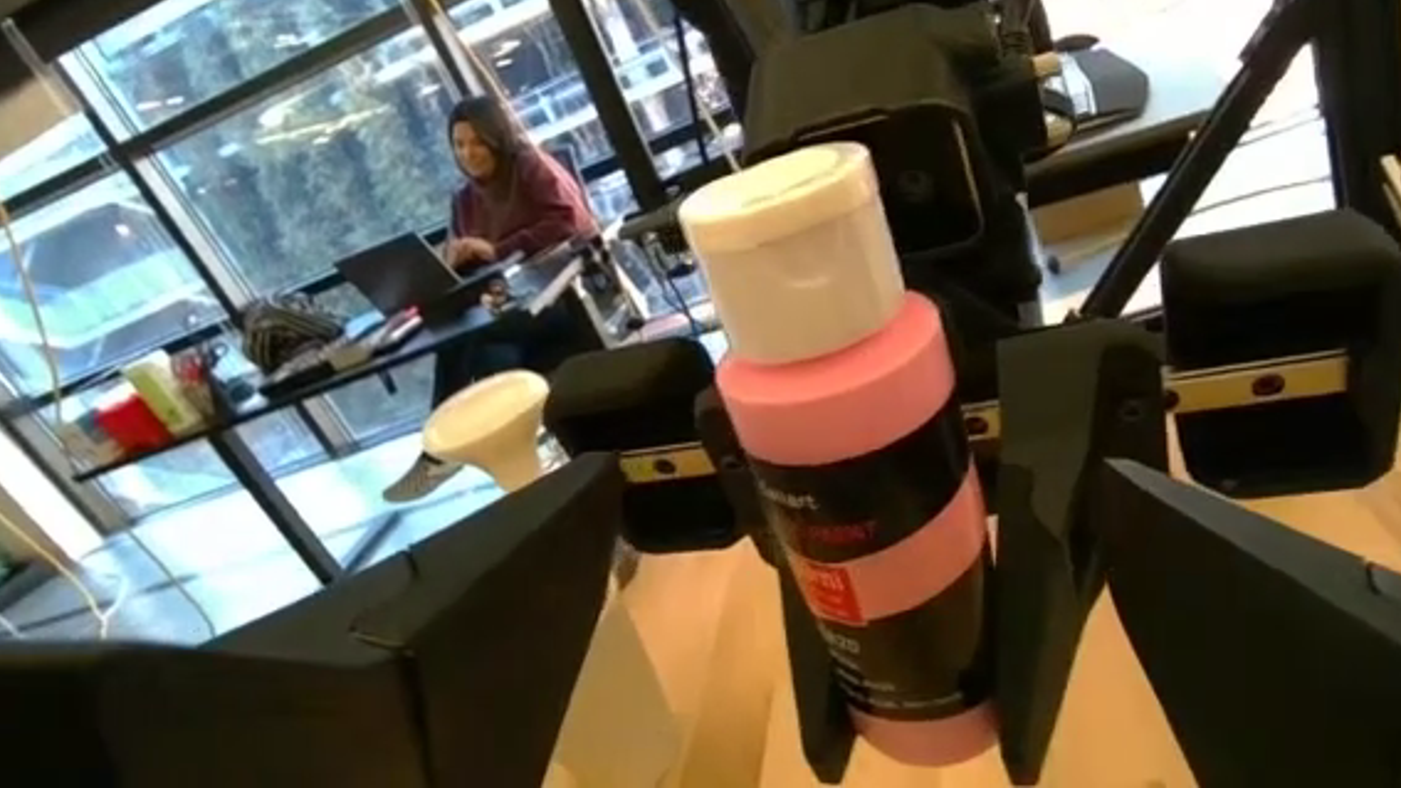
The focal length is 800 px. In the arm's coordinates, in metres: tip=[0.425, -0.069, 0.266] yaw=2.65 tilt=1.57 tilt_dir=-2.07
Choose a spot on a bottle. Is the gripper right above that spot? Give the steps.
Bottle: pixel (846, 468)
Spot straight below the gripper: (852, 490)
Offset right in the image ≈ 0.000 m
Offset up in the image ≈ 0.004 m
Image right, in the arm's axes = (cos(yaw), sin(yaw)) = (cos(2.65), sin(2.65)) = (-0.882, 0.472)
Image up, in the arm's axes = (-sin(yaw), cos(yaw)) = (-0.472, -0.882)
Move = offset right × image right + offset up × image up = 0.000 × (-0.882, 0.472) + 0.004 × (-0.472, -0.882) = (-0.002, -0.004) m
Target = tip + move = (0.425, -0.069) + (-0.002, -0.004) = (0.423, -0.073) m
Distance to move = √((-0.002)² + (-0.004)²) = 0.004 m
Lined up (within 0.02 m)? 0.004 < 0.02, so yes
